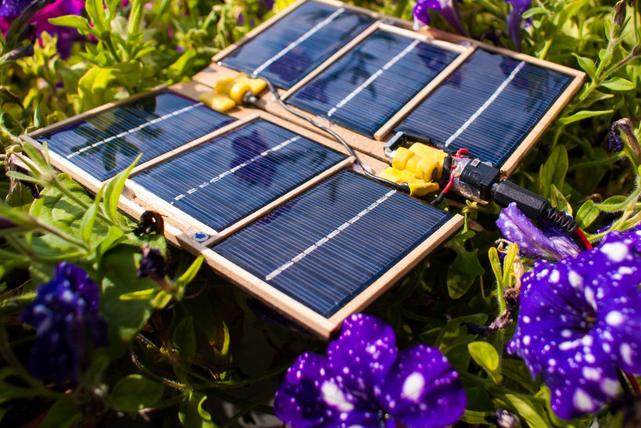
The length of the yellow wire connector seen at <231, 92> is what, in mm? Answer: About 31 mm.
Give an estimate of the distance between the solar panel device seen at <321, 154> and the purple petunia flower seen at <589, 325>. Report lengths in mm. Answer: It comes to 134 mm.
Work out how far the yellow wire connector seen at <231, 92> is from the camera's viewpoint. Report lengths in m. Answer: It's roughly 0.394 m from the lens.
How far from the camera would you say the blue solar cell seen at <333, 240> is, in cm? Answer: Estimated at 31.5 cm.
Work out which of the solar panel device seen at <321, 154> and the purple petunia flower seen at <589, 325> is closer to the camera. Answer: Looks like the purple petunia flower.
